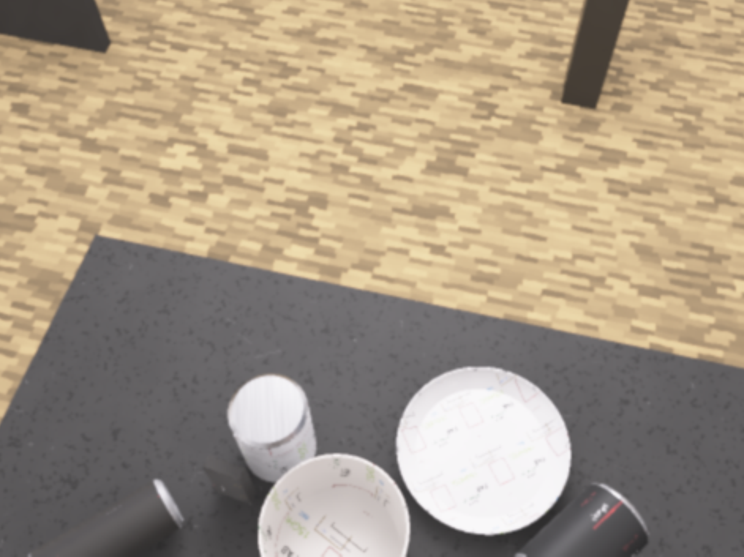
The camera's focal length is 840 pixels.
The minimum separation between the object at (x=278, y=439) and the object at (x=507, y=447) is 8.4 centimeters.
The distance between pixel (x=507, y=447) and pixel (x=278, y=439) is 24.9 centimeters.
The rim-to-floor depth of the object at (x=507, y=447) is 1.5 centimeters.
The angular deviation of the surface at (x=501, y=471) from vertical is 90 degrees.
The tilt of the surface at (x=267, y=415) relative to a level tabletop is 0 degrees.
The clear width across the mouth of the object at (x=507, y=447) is 17.4 centimeters.
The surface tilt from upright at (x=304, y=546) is 90 degrees.
